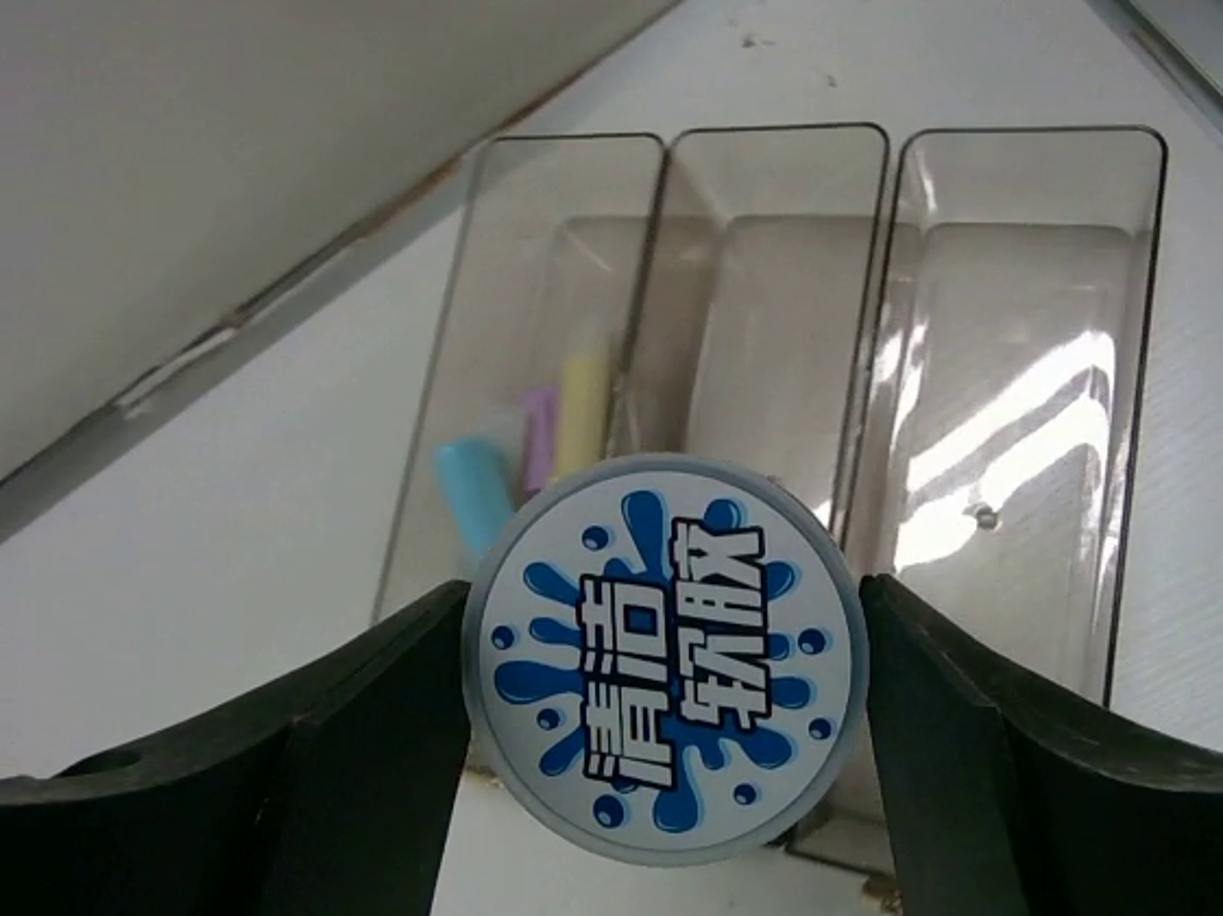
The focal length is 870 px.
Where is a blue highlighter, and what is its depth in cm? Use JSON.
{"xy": [471, 476], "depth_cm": 31.8}
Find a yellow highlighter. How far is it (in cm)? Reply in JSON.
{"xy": [583, 389], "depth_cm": 34.4}
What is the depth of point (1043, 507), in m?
0.296
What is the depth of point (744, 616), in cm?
12.9
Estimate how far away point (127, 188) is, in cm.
37.3
